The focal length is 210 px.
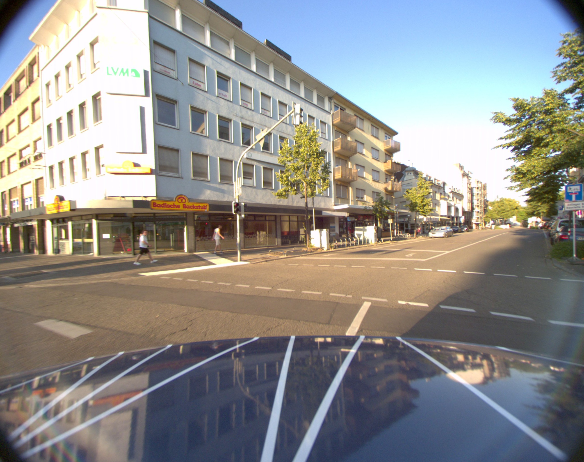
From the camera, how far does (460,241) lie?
18617 mm

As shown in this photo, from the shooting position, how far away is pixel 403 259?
1051 centimetres

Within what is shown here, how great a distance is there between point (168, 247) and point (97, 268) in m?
9.35

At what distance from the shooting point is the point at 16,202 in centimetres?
2058

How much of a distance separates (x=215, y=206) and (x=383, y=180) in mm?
25010

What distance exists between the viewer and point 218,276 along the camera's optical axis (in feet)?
26.5

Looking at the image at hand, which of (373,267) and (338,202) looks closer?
(373,267)

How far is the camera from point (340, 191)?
77.5 ft

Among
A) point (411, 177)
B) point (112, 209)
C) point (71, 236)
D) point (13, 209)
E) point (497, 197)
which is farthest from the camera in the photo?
point (497, 197)

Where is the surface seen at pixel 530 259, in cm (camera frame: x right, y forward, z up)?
(1108, 957, -124)

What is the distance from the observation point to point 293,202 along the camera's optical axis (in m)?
18.9

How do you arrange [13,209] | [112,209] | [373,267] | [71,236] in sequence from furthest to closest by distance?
1. [13,209]
2. [71,236]
3. [112,209]
4. [373,267]

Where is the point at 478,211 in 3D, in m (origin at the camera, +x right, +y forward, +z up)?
(62.46, 69.01, 7.13)

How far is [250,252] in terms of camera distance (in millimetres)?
14666

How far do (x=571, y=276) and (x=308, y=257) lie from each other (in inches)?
391

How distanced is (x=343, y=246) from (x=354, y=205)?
28.5 feet

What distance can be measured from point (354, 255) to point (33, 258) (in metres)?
23.8

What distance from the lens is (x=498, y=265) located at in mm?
8627

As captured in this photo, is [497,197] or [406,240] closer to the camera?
[406,240]

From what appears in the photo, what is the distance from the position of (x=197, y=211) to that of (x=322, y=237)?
847 cm

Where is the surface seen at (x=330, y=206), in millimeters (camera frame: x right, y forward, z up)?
(4113, 22310, 2940)

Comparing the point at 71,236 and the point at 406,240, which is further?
the point at 406,240

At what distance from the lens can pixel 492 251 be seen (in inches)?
486
